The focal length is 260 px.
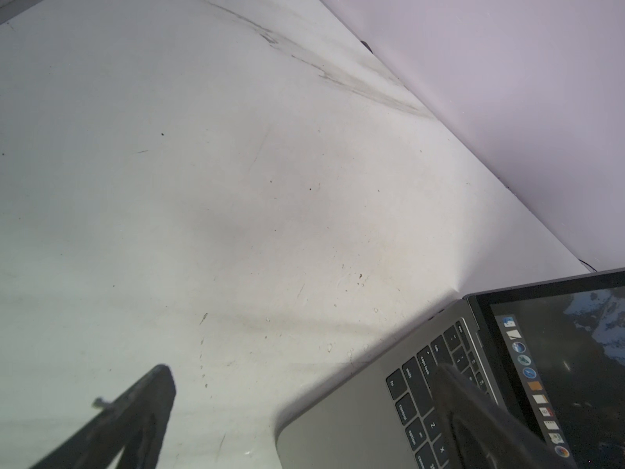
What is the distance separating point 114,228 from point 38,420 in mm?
100

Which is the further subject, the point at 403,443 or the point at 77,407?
the point at 403,443

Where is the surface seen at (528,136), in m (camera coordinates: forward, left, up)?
(0.320, -0.260, 0.110)

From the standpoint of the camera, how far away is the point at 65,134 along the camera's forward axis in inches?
6.44

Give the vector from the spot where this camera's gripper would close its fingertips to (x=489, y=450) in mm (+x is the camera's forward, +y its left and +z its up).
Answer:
(-23, -50, -5)

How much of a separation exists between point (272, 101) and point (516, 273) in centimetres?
32.7

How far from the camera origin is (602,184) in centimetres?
32.4

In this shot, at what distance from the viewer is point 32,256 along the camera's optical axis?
145 mm

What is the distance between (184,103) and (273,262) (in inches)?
5.24

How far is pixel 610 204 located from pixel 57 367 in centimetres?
56.1

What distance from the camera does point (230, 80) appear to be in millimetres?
219

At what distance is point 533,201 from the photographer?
0.379 m

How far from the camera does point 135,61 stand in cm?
19.0

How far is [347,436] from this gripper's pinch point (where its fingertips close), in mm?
129

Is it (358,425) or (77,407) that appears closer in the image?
(77,407)

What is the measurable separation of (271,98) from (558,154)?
34.4 centimetres

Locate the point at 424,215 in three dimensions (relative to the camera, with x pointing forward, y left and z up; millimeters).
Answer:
(275, -116, 19)

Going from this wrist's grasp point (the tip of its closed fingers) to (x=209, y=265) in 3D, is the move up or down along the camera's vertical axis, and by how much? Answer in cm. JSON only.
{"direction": "up", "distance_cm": 2.9}

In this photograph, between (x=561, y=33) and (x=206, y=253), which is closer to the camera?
(x=206, y=253)

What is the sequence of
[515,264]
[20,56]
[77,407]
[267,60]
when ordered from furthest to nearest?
[515,264]
[267,60]
[20,56]
[77,407]

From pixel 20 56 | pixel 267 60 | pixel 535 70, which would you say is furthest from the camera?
pixel 535 70

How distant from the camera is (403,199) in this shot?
0.878 feet

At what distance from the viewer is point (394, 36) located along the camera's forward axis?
0.993 ft

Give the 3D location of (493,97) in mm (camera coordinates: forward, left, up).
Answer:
(304, -207, 148)

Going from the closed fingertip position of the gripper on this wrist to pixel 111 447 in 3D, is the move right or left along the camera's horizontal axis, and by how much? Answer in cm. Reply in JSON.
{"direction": "left", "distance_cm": 4.7}

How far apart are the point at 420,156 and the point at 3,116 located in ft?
1.099

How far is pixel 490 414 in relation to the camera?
0.073 metres
